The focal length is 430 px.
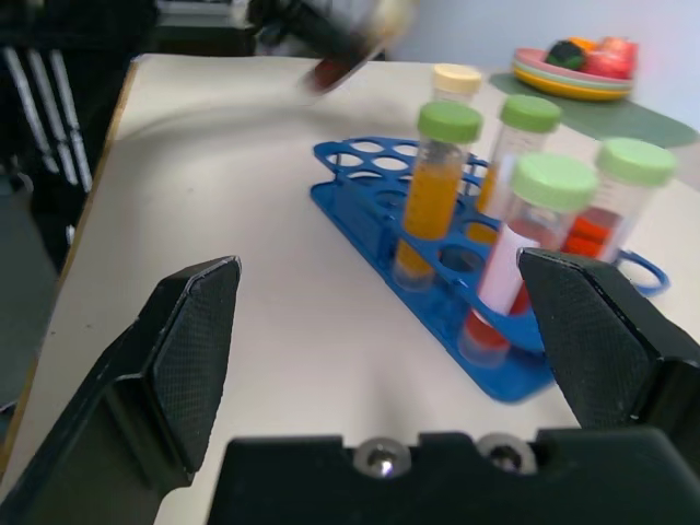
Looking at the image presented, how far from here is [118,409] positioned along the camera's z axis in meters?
0.061

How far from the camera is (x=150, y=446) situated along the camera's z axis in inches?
2.59

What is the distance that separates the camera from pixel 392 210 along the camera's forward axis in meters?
0.293

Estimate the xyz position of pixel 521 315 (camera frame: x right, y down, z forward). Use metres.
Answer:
(0.087, 0.027, 0.214)

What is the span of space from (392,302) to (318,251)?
0.227 feet

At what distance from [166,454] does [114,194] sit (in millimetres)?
342

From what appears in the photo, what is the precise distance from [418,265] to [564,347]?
0.189m

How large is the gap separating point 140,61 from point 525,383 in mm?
823

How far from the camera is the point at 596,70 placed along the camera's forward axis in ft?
2.300

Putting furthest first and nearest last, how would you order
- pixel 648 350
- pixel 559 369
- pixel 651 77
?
pixel 651 77
pixel 559 369
pixel 648 350

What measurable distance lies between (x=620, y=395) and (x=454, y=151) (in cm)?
18.3

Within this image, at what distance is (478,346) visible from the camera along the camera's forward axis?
0.762 feet

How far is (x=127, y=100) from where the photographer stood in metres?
0.612

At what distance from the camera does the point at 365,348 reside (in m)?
0.249

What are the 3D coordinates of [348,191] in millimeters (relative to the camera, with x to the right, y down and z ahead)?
(2, -50, 314)

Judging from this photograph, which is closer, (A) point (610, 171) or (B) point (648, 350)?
(B) point (648, 350)

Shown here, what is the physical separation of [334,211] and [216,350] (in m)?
0.272

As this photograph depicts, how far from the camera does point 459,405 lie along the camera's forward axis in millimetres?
224

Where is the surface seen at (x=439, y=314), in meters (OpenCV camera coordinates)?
(0.058, 0.033, 0.267)

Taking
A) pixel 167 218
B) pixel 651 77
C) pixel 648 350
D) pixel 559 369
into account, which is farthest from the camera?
pixel 651 77

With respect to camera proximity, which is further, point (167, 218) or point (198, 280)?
point (167, 218)

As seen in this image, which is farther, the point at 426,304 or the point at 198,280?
the point at 426,304

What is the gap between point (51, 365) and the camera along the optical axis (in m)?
0.224
